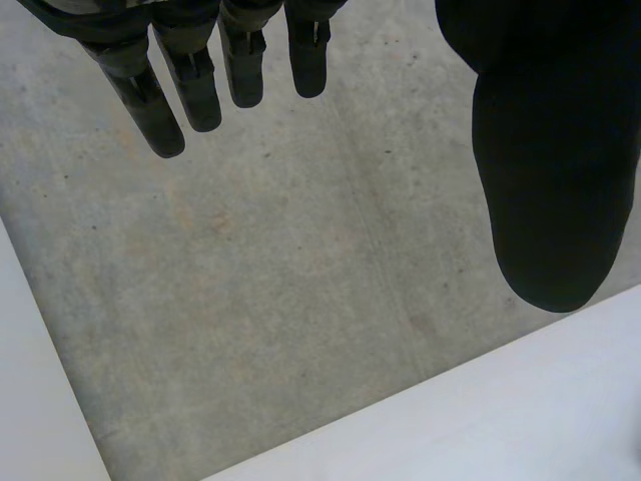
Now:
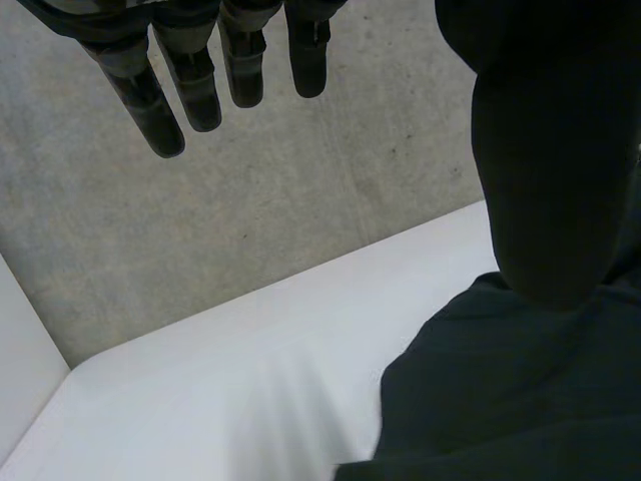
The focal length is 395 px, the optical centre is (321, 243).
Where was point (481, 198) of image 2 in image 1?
[540, 326]
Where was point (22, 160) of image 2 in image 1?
[105, 312]
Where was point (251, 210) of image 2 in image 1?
[310, 350]
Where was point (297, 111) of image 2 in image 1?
[353, 255]
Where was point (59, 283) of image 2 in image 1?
[125, 427]
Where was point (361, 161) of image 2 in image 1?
[414, 298]
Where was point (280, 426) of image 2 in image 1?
out of view
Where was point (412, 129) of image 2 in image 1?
[462, 264]
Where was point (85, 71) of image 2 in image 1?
[165, 232]
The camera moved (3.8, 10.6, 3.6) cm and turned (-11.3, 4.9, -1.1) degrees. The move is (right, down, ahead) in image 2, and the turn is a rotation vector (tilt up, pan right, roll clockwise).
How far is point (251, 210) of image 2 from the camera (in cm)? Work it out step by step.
In image 1: (310, 350)
Lens distortion: small
Corrected for the turn = (310, 350) rotated by (11.3, -4.9, 1.1) degrees = (276, 269)
Parallax in y = 269 − 210 = 59 px
Pixels from centre = 269 − 243 = 26 px
Depth = (focal length × move down − pixels from centre × move ahead) ÷ parallax = (395 × 10.6 − 26 × 3.6) ÷ 59 = (4187 − 93.6) ÷ 59 = 4093.4 ÷ 59 = 69.4 cm
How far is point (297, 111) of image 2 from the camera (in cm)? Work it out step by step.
In image 1: (353, 255)
Lens distortion: small
Corrected for the turn = (353, 255) rotated by (11.3, -4.9, 1.1) degrees = (320, 177)
Parallax in y = 177 − 111 = 66 px
Pixels from centre = 177 − 243 = -66 px
Depth = (focal length × move down − pixels from centre × move ahead) ÷ parallax = (395 × 10.6 − (-66) × 3.6) ÷ 66 = (4187 − (-237.6)) ÷ 66 = 4424.6 ÷ 66 = 67.0 cm
